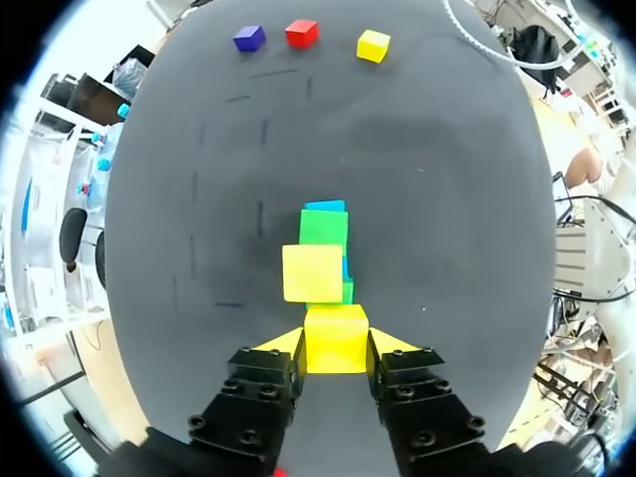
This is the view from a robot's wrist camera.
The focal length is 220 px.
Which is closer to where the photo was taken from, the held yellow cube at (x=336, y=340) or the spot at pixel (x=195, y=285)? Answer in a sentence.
Out of the held yellow cube at (x=336, y=340) and the spot at pixel (x=195, y=285), closest to the camera is the held yellow cube at (x=336, y=340).
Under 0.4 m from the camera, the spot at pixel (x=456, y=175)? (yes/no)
Yes
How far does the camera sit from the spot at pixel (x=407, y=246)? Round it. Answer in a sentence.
The spot at pixel (x=407, y=246) has a depth from the camera of 0.20 m.
